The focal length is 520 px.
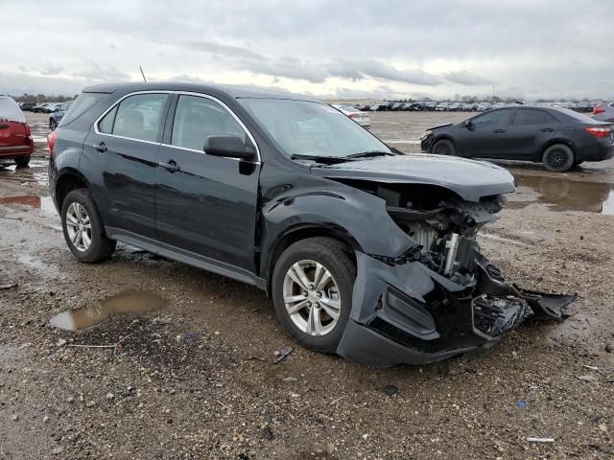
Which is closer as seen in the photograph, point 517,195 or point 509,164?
point 517,195

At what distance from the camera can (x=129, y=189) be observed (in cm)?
479

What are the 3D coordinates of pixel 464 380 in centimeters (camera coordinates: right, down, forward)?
(102, 97, 334)

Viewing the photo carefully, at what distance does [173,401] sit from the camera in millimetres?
3092

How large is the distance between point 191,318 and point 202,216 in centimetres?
84

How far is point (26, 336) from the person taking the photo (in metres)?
3.91

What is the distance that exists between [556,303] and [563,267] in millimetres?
1483

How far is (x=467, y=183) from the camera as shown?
132 inches

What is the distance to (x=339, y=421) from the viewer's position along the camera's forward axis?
292 cm

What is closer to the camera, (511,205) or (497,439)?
(497,439)

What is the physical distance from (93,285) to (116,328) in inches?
43.3

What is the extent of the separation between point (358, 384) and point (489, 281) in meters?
1.13

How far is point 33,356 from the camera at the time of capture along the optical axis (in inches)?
142

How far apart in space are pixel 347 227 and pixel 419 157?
1.33 m

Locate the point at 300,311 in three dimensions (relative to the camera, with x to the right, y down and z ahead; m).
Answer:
(-0.04, 0.59, 3.74)

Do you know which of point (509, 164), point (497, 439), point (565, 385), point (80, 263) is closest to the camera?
point (497, 439)

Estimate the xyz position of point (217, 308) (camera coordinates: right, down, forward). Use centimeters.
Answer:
(-77, 67, 443)

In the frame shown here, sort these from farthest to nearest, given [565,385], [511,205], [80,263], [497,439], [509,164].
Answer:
[509,164] > [511,205] > [80,263] > [565,385] > [497,439]

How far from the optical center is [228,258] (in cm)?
411

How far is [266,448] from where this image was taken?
8.85 ft

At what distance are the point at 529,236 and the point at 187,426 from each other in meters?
5.31

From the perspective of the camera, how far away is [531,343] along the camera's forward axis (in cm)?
381
